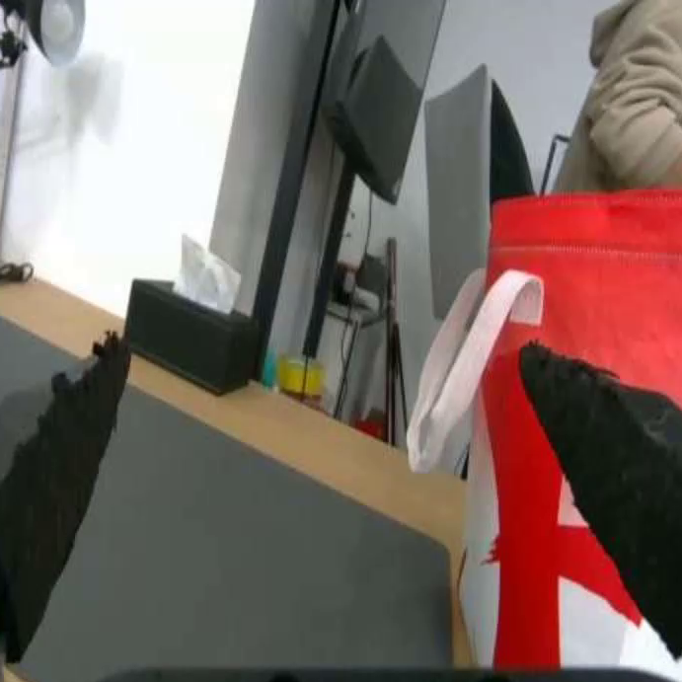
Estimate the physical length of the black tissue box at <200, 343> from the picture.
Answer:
It's about 23 centimetres long.
